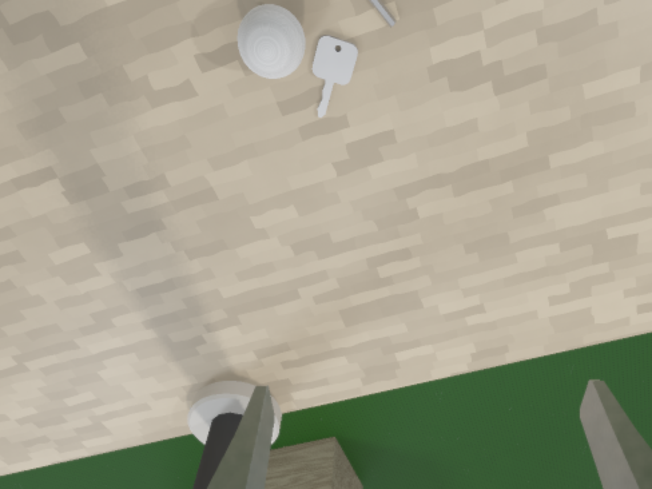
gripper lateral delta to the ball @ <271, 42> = 0.07 m to the left
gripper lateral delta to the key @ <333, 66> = 0.04 m to the left
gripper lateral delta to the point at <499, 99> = 0.07 m to the right
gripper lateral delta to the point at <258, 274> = 0.10 m to the left
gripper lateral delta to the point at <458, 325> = 0.07 m to the right
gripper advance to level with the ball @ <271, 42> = 0.26 m
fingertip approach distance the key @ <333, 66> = 0.29 m
